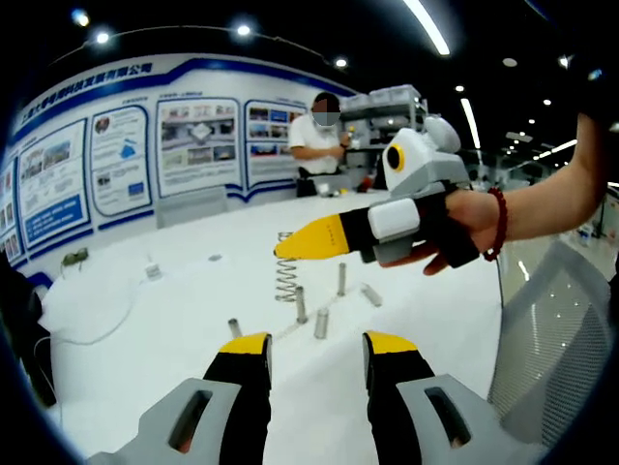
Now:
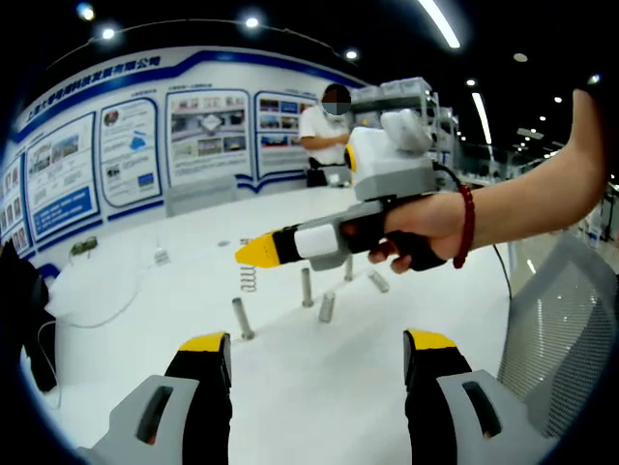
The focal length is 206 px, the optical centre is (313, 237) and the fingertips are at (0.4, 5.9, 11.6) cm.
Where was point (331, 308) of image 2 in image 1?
[326, 324]
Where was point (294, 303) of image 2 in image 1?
[288, 321]
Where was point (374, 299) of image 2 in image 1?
[368, 314]
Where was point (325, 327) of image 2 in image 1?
[320, 344]
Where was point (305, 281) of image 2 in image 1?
[299, 298]
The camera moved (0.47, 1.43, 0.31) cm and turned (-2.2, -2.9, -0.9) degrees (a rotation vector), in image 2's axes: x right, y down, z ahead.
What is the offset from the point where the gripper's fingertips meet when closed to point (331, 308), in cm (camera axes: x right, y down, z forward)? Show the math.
Match in image 1: (326, 324)
Lens distortion: small
With the camera's turn undone = (326, 324) rotated by (2.2, 2.9, 0.9) degrees = (335, 315)
Shift in y = 315 - 308 = 7 px, too small to triangulate
Depth ≈ 26.8 cm
Right of the camera ≈ 2.5 cm
Down from the camera ≈ 9.7 cm
Offset = (right, down, depth) - fingertips = (2.5, 9.7, 26.8) - (0.4, 5.9, 11.6) = (2.1, 3.8, 15.2) cm
Between the fingers? no
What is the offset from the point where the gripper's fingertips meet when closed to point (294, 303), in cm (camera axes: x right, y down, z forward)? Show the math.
Match in image 1: (288, 321)
Lens distortion: small
With the camera's turn undone = (288, 321) rotated by (2.2, 2.9, 0.9) degrees = (298, 311)
Shift in y = 311 - 303 = 8 px, too small to triangulate
Depth ≈ 28.6 cm
Right of the camera ≈ -2.8 cm
Down from the camera ≈ 9.6 cm
Offset = (right, down, depth) - fingertips = (-2.8, 9.6, 28.6) - (0.4, 5.9, 11.6) = (-3.2, 3.7, 17.0) cm
Between the fingers? no
